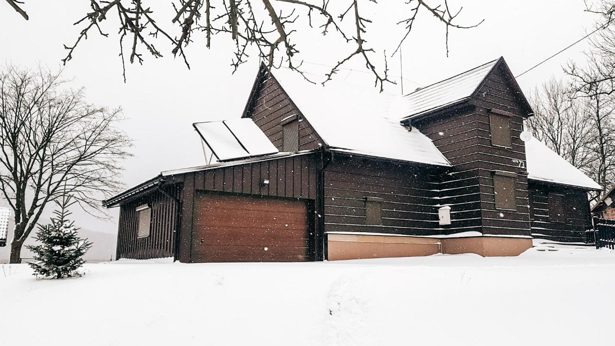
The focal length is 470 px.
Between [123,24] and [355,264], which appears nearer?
[123,24]

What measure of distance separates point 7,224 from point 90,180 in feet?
12.4

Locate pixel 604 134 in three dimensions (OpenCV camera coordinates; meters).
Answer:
(17.07, -2.20, 26.98)

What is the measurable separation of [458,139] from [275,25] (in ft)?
46.7

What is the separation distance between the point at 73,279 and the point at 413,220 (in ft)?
36.7

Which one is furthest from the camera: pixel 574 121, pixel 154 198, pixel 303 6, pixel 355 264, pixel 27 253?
pixel 27 253

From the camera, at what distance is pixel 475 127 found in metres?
17.0

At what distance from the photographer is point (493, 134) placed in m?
17.5

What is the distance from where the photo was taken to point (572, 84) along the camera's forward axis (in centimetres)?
1401

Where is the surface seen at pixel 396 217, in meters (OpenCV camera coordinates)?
(3.11, 1.54, 16.43)

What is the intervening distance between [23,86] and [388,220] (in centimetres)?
1651

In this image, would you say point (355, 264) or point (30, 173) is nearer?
point (355, 264)

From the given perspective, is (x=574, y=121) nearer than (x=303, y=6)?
No

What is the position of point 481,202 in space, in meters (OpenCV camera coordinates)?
(6.01, 1.00, 16.19)

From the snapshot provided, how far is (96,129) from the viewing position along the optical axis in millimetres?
22339

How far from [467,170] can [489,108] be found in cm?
265

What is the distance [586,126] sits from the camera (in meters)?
31.3

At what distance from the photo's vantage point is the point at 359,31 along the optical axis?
4.60 metres

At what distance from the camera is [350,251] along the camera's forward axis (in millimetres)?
15165

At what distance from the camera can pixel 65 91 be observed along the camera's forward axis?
845 inches

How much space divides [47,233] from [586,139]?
1275 inches

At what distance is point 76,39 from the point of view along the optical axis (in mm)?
4753

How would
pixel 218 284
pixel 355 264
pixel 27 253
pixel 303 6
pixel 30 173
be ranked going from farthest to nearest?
pixel 27 253
pixel 30 173
pixel 355 264
pixel 218 284
pixel 303 6
